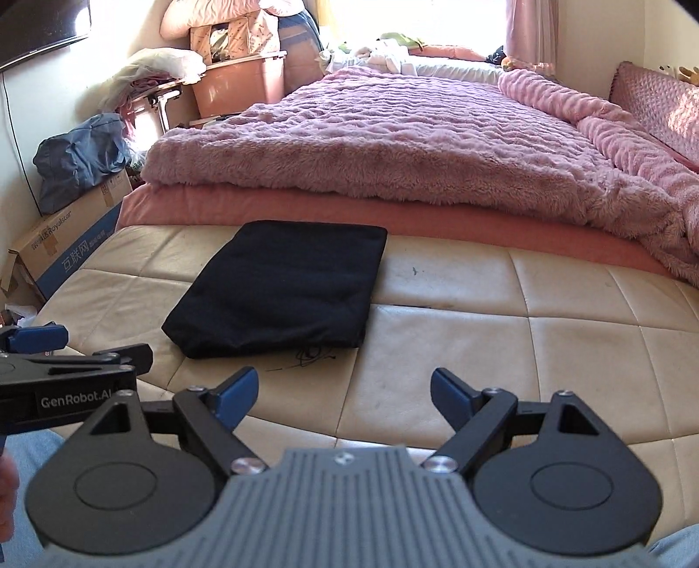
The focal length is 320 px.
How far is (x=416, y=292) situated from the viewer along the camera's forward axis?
1.399 feet

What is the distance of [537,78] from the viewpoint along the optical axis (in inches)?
49.41

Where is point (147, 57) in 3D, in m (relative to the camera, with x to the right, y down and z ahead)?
(-0.997, -1.200, 1.082)

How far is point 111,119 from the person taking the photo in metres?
1.08

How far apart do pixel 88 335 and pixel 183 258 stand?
220 millimetres

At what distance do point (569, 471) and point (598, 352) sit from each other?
0.40 m

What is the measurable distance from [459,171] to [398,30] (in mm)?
2392

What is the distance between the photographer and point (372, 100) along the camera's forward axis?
44.96 inches

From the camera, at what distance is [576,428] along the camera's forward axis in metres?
0.07

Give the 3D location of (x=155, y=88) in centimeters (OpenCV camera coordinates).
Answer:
(-96.4, -105.3, 120.7)

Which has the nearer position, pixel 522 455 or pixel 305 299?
pixel 522 455

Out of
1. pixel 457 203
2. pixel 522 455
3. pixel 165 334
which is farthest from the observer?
pixel 457 203

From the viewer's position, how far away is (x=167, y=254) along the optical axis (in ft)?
1.77

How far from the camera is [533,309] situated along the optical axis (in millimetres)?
387

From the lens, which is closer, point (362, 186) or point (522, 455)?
point (522, 455)

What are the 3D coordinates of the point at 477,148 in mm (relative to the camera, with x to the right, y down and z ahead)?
(259, -285, 551)

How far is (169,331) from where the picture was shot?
37.1 cm

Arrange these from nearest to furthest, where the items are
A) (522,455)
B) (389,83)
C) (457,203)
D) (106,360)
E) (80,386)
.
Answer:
(522,455)
(80,386)
(106,360)
(457,203)
(389,83)

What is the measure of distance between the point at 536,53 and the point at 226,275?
2524 mm

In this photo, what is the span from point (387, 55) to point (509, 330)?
227.3 centimetres

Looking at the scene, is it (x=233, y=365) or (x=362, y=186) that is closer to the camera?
(x=233, y=365)

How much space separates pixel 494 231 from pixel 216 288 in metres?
0.46

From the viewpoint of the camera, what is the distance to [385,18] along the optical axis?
188.6 centimetres
